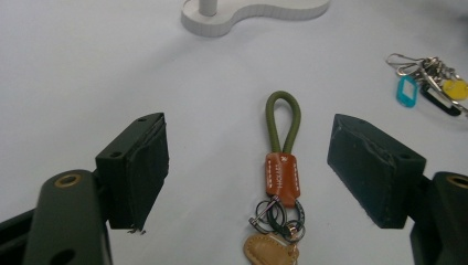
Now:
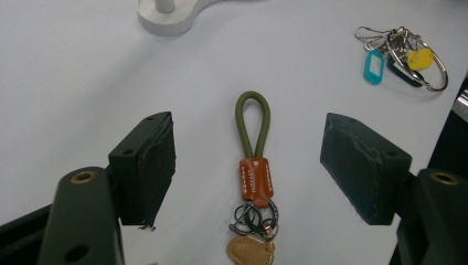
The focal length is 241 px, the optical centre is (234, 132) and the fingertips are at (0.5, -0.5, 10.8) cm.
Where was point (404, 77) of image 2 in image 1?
[439, 105]
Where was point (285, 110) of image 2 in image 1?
[315, 116]
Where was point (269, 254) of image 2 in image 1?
[292, 260]
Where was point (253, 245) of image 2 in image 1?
[274, 246]
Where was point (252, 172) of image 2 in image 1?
[280, 167]
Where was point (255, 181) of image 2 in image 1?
[282, 176]
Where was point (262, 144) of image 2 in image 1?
[291, 141]
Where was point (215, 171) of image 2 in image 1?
[239, 163]
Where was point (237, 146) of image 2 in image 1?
[265, 141]
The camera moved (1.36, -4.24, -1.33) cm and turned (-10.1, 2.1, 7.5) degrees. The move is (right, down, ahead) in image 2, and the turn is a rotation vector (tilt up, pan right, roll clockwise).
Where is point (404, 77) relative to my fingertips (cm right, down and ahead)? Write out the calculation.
Same point in image 1: (439, 105)
Lens distortion: small
Corrected for the turn = (439, 105) rotated by (10.1, -2.1, -7.5) degrees = (425, 35)
Parallax in y = 35 - 77 = -42 px
Pixels from centre = 35 - 132 = -97 px
Depth = (focal length · move down - pixels from centre · move ahead) / parallax = (241 · (-4.24) - (-97) · (-1.33)) / (-42) = (-1021.84 - 129.01) / (-42) = -1150.85 / (-42) = 27.4 cm
Right of the camera ≈ 19.6 cm
Down from the camera ≈ -6.3 cm
From the fingertips = (right, down, depth) - fingertips = (19.6, -6.3, 27.4) - (0.5, -0.5, 10.8) = (19.1, -5.8, 16.6) cm
Would closing now pinch that exact spot? no
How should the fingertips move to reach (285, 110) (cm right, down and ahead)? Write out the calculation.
Same point in image 1: (315, 116)
Lens distortion: small
Corrected for the turn = (315, 116) rotated by (10.1, -2.1, -7.5) degrees = (302, 63)
Parallax in y = 63 - 110 = -47 px
Pixels from centre = 63 - 132 = -69 px
Depth = (focal length · move down - pixels from centre · move ahead) / parallax = (241 · (-4.24) - (-69) · (-1.33)) / (-47) = (-1021.84 - 91.77) / (-47) = -1113.61 / (-47) = 23.7 cm
Right of the camera = (x - centre x) · depth / focal length = (285 - 234) · 23.7 / 241 = 5.0 cm
Down from the camera = (y - centre y) · depth / focal length = (110 - 132) · 23.7 / 241 = -2.2 cm
From the fingertips = (right, down, depth) - fingertips = (5.0, -2.2, 23.7) - (0.5, -0.5, 10.8) = (4.5, -1.7, 12.9) cm
Would closing now pinch that exact spot? no
